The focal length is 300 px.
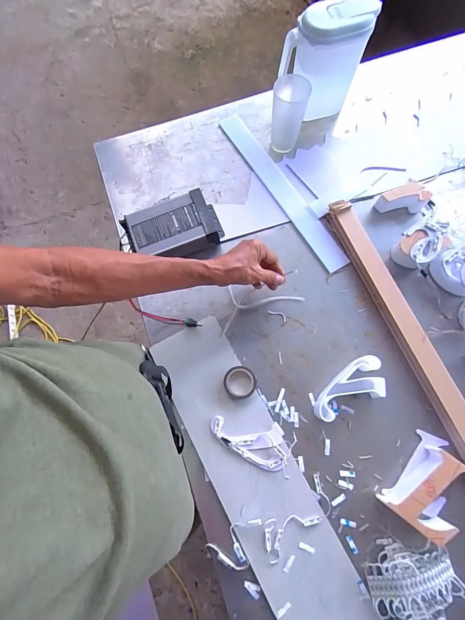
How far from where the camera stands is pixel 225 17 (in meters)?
2.095

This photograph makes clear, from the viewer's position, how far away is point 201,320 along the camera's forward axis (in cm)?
58.3

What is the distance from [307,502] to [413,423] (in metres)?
0.230

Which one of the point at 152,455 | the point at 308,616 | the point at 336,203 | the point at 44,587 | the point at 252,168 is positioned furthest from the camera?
the point at 252,168

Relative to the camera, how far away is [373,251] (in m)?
0.565

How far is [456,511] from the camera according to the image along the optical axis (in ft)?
1.587

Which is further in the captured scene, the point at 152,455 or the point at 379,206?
the point at 379,206

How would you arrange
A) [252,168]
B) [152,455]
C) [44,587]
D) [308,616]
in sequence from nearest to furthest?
[44,587], [152,455], [308,616], [252,168]

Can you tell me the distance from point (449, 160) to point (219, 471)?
31.96 inches

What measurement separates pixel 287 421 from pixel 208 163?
575mm

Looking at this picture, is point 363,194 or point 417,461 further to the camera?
point 363,194

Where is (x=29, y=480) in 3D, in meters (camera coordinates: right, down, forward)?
(-0.151, 0.127, 0.223)

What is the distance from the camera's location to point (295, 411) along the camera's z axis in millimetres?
532

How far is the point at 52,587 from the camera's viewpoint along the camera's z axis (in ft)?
0.655

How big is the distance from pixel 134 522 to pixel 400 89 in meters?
1.022

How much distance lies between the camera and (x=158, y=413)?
1.110 feet

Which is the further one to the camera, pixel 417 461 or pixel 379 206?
pixel 379 206

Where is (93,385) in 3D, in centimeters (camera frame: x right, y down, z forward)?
(-13.8, 7.5, 29.7)

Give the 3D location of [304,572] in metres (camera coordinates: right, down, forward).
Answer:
(0.112, 0.406, 0.464)

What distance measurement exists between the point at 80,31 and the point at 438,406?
2737mm

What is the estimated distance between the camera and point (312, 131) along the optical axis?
72.2 cm

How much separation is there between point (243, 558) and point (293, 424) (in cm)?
21.3

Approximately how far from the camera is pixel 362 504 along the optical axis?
0.490 metres
